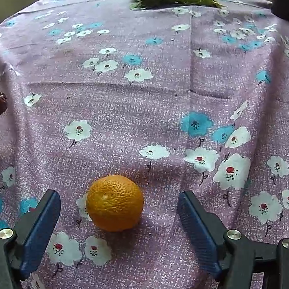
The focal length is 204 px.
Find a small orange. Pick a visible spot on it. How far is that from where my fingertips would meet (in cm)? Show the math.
Where the fingertips would meet: at (120, 194), depth ≈ 12.9 cm
Small orange: at (115, 203), depth ≈ 10.0 cm
Ahead = object depth - fingertip depth = 10.0 - 12.9 = -2.9 cm
Right of the fingertips ≈ -0.3 cm
Down from the fingertips ≈ -0.4 cm
Distance = √(ahead² + right² + down²) = √((-2.9)² + (-0.3)² + (-0.4)²) = 2.9 cm
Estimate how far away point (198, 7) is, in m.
0.281
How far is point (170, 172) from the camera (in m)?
0.132
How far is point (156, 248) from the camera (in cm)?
10.4
